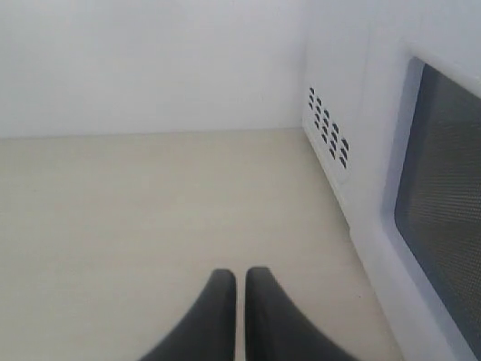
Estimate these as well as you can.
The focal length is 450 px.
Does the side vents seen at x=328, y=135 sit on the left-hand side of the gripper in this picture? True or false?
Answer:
false
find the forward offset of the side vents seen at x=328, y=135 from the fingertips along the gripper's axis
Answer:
Around 37.0 cm forward.
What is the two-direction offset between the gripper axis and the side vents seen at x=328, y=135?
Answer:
It's 9.2 cm right and 3.4 cm down in the gripper's frame.
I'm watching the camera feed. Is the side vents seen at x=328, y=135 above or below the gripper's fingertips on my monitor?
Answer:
In the image, the side vents seen at x=328, y=135 is above the gripper's fingertips.
